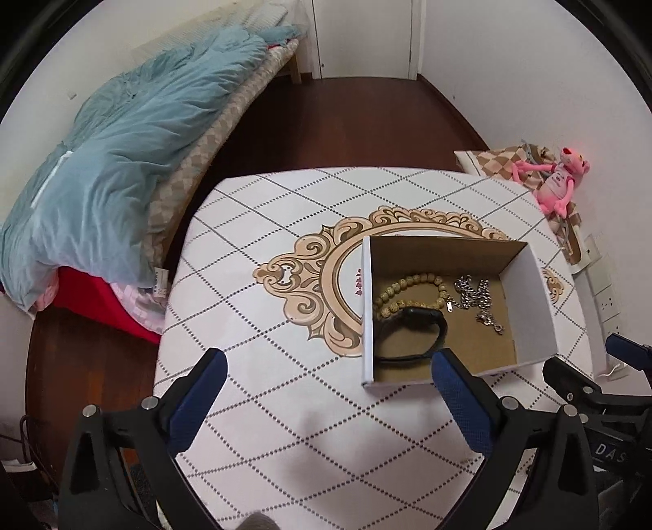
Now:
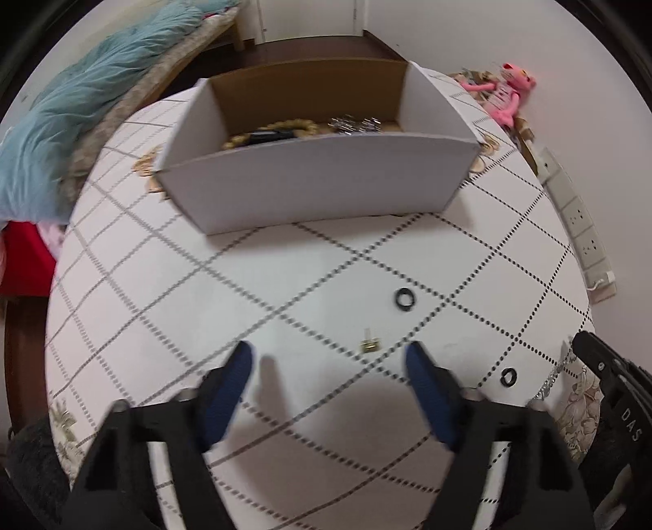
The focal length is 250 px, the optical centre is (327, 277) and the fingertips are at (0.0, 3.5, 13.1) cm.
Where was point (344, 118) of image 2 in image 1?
[465, 278]
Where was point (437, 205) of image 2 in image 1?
[517, 366]
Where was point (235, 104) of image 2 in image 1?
[385, 257]
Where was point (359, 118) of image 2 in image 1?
[476, 278]
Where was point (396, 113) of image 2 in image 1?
[501, 272]
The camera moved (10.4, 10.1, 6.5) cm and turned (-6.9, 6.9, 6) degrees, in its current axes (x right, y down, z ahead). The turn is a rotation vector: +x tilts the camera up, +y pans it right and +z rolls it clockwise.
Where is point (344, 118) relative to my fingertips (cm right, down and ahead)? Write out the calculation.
Match in image 1: (465, 278)
Lens distortion: too large to triangulate
Depth ≈ 19.9 cm
Right of the camera ≈ 1.5 cm
Down from the camera ≈ -14.8 cm
From the fingertips = (right, down, depth) - fingertips = (1.5, -14.8, 19.9) - (0.0, 3.5, 13.1) = (1.5, -18.3, 6.8) cm
Would the fingertips close on that exact spot? no
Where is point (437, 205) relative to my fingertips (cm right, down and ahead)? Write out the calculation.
Match in image 1: (517, 366)
Lens distortion: too large to triangulate
Depth ≈ 15.9 cm
Right of the camera ≈ 7.7 cm
Down from the camera ≈ -5.0 cm
From the fingertips = (right, down, depth) - fingertips = (7.7, -5.0, 15.9) - (0.0, 3.5, 13.1) = (7.7, -8.5, 2.8) cm
Would the fingertips close on that exact spot? no
